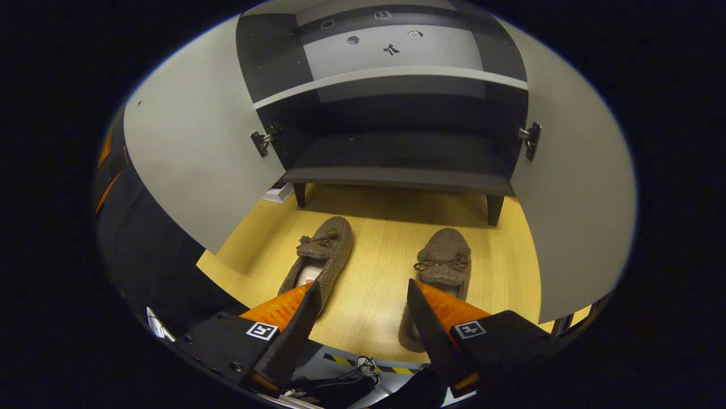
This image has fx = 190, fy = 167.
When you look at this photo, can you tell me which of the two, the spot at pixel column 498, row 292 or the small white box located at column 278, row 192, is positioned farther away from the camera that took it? the small white box located at column 278, row 192
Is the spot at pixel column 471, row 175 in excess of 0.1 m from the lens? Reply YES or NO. YES
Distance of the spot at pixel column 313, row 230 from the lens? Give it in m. 0.411 m
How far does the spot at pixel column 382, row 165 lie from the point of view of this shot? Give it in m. 0.344 m
